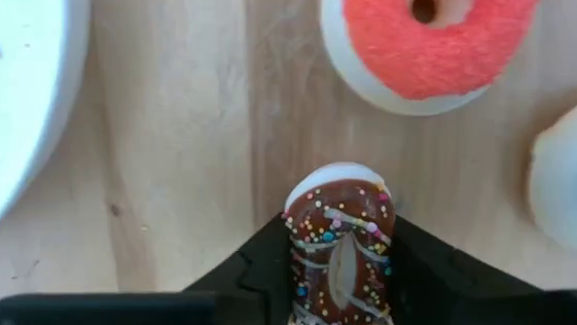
From the camera, how far is pixel column 435, row 40 in millimeters? Use a full sentence.
=> The distance between the camera and pixel column 435, row 40 comes out to 76 millimeters.
Based on this photo, what's the distance between pixel column 364, row 265 and pixel column 284, row 91 in millimeters? Use a full sentence.
=> The segment joining pixel column 364, row 265 and pixel column 284, row 91 has a length of 54 millimeters.
Along the viewing direction, how far away is pixel column 240, row 68 in millimeters? Use a full sentence.
=> The estimated depth of pixel column 240, row 68 from the camera is 97 millimeters.
What depth does the camera see pixel column 284, row 91 at in millimeters? Use a full sentence.
=> The range from the camera to pixel column 284, row 91 is 99 millimeters.
Work out how far pixel column 364, row 265 is from the camera's viewpoint. Report lengths in millimeters. Use a full sentence.
=> The distance between the camera and pixel column 364, row 265 comes out to 84 millimeters.
